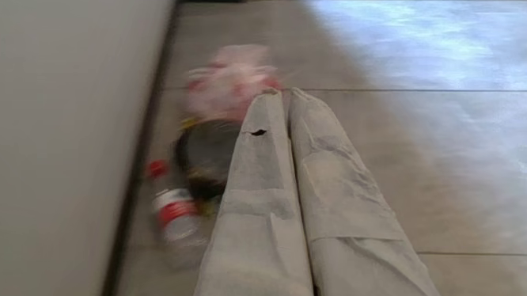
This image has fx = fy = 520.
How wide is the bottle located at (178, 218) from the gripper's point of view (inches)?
2.7 inches
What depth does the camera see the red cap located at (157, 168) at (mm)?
942 millimetres
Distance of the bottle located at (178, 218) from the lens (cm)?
85.3 centimetres
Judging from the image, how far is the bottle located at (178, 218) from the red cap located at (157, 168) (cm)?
12.7 centimetres
